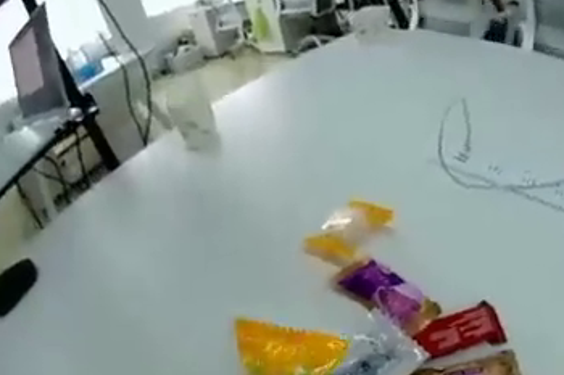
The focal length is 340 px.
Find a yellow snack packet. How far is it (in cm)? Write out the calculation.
Pixel: (348, 227)
Endpoints: (321, 257), (377, 204)
Apparent span = sqrt((377 - 321)**2 + (257 - 204)**2) = 77 px
Actual span ~ 7.0 cm
Depth = focal length * actual span / apparent span = 340 * 7.0 / 77 = 30.9 cm
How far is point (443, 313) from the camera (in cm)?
23.5
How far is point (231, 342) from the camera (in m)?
0.263
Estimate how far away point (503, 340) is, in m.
0.201
